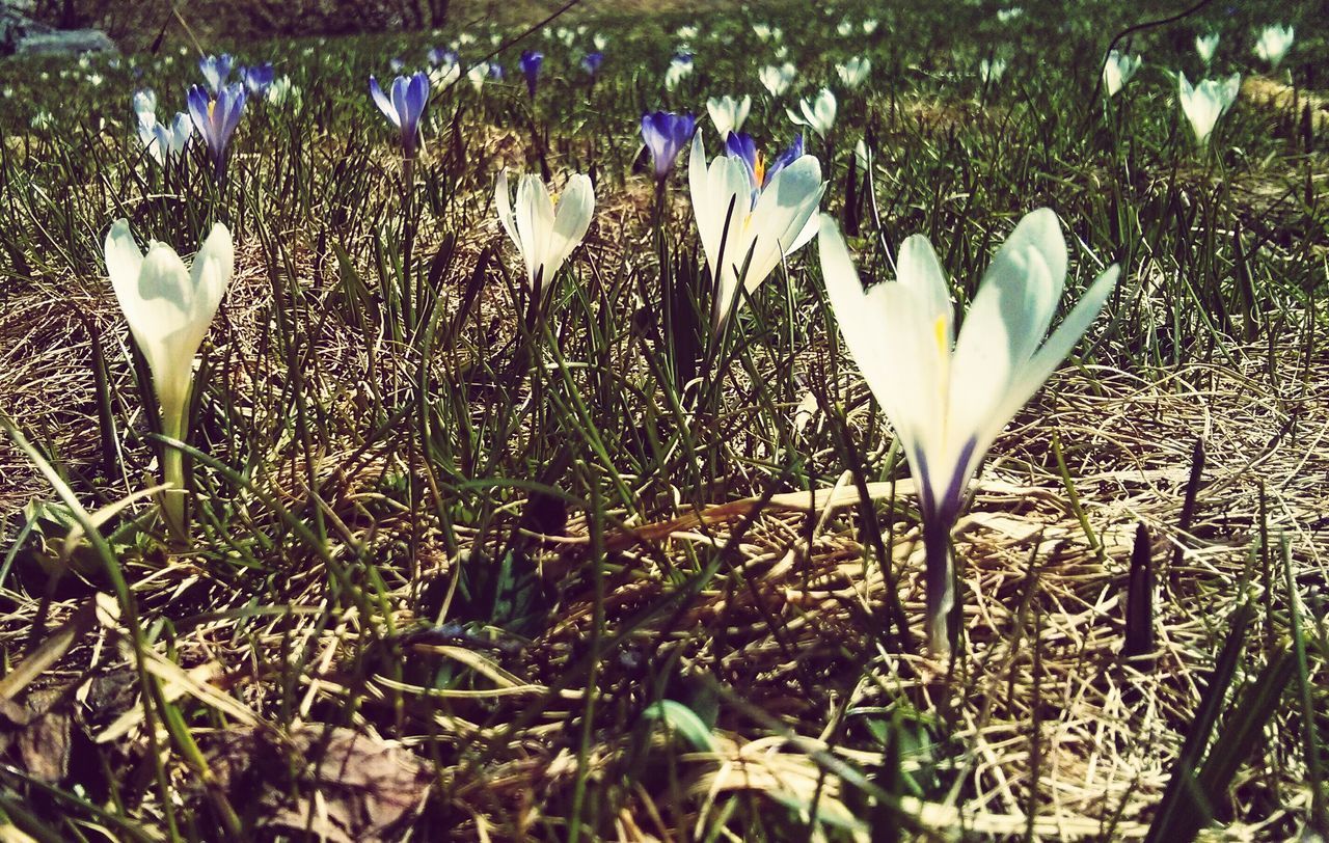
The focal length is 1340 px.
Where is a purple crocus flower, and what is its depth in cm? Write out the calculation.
Location: (217, 118)
Endpoints: (217, 92), (218, 179)
Size in the image = sqrt((218 - 217)^2 + (179 - 92)^2) = 87 px
Actual size: about 3.9 cm
Depth = focal length * actual size / size in the image = 1340 * 3.9 / 87 = 60.1 cm
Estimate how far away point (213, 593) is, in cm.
37.4
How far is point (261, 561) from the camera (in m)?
0.374
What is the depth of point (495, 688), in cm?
32.5
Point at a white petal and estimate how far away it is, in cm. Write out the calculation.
Location: (1054, 350)
Endpoints: (982, 446), (1118, 266)
Size in the image = sqrt((1118 - 982)^2 + (446 - 266)^2) = 226 px
Actual size: about 4.4 cm
Depth = focal length * actual size / size in the image = 1340 * 4.4 / 226 = 26.1 cm
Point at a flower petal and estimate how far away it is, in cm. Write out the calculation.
Location: (570, 221)
Endpoints: (550, 277), (585, 175)
Size in the image = sqrt((585 - 550)^2 + (277 - 175)^2) = 108 px
Actual size: about 3.2 cm
Depth = focal length * actual size / size in the image = 1340 * 3.2 / 108 = 39.7 cm
